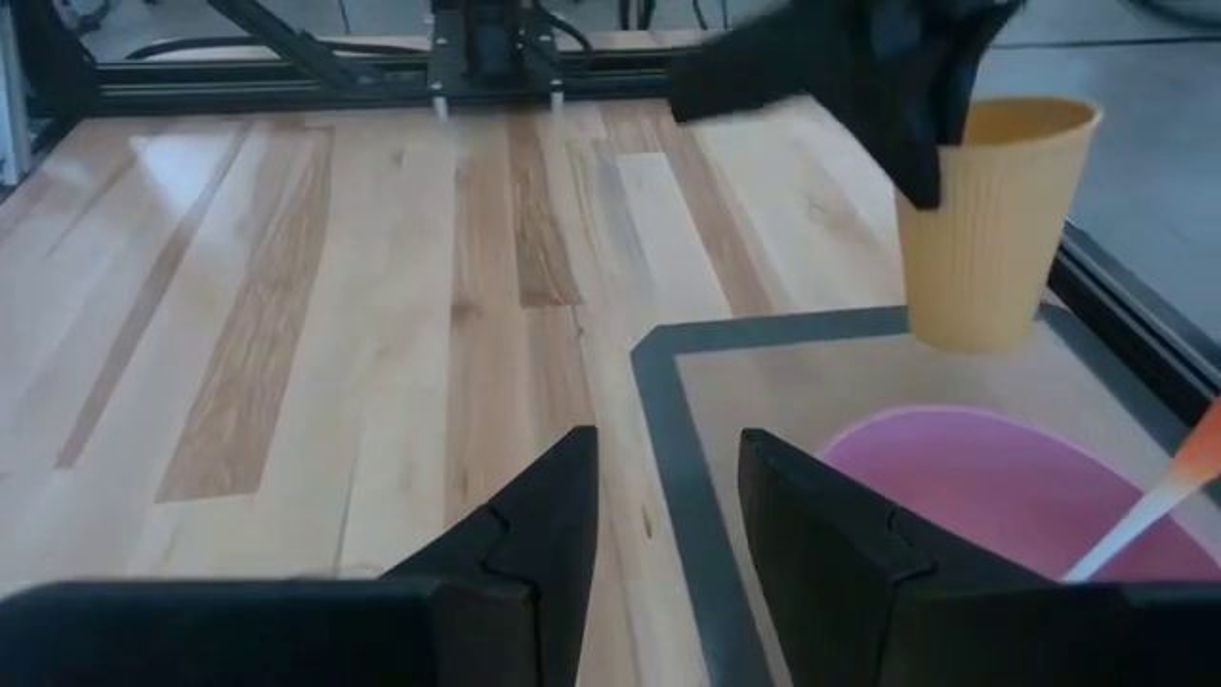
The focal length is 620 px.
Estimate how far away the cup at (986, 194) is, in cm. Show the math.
Real size ~ 11.1 cm
Opposite edges: (936, 347), (1018, 98)
Apparent size = sqrt((1018 - 936)**2 + (347 - 98)**2) = 262 px
Distance from the camera = focal length * real size / apparent size = 620 * 11.1 / 262 = 26.3 cm
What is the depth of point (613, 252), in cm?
43.3
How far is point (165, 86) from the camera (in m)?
0.547
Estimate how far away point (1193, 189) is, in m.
2.124
